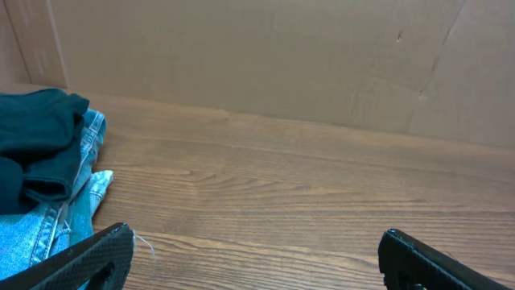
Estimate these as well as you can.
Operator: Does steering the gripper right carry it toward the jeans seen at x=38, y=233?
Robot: no
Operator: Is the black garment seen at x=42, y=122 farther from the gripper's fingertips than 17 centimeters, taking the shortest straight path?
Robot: yes
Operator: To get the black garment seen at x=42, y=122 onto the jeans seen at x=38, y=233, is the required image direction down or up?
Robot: down
